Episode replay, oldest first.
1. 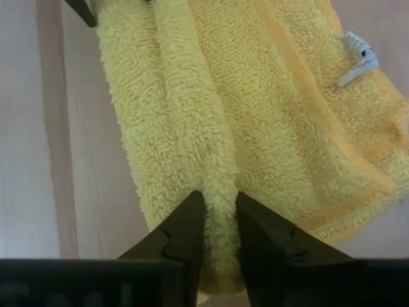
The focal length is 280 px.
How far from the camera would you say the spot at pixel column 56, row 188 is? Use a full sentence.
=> Measured from the camera, the spot at pixel column 56, row 188 is 12.0 centimeters away.
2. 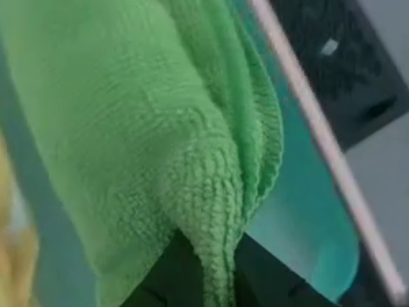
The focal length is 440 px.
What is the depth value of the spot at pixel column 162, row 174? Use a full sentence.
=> The estimated depth of the spot at pixel column 162, row 174 from the camera is 10.2 centimeters.
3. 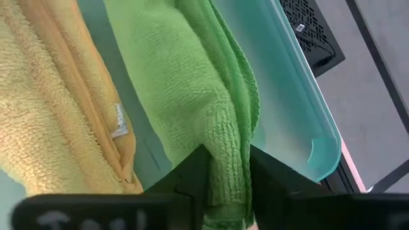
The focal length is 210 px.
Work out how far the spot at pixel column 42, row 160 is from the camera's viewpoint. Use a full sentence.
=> The spot at pixel column 42, row 160 is at a depth of 10.9 centimeters.
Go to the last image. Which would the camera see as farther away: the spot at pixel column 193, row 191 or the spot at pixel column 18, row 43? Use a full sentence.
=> Of the pair the spot at pixel column 193, row 191 and the spot at pixel column 18, row 43, the one farther out is the spot at pixel column 18, row 43.
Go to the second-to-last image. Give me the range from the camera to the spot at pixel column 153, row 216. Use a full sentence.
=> The distance from the camera to the spot at pixel column 153, row 216 comes out to 10.6 centimeters.
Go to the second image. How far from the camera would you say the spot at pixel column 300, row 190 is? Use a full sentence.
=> Along the camera's viewing axis, the spot at pixel column 300, row 190 is 22.3 centimeters out.
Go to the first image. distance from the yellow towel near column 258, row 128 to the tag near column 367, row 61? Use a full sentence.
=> The segment joining the yellow towel near column 258, row 128 and the tag near column 367, row 61 has a length of 5.1 centimeters.
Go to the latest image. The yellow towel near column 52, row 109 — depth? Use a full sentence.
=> The yellow towel near column 52, row 109 appears at a camera distance of 12.3 centimeters.
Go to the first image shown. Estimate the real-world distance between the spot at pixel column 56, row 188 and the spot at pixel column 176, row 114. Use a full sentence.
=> The straight-line distance between the spot at pixel column 56, row 188 and the spot at pixel column 176, row 114 is 6.4 centimeters.
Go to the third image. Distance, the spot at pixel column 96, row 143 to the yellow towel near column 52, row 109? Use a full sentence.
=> distance from the spot at pixel column 96, row 143 to the yellow towel near column 52, row 109 is roughly 3.2 centimeters
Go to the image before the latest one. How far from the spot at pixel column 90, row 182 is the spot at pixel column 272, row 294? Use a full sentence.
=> Between the spot at pixel column 272, row 294 and the spot at pixel column 90, row 182, the distance is 6.1 centimeters.
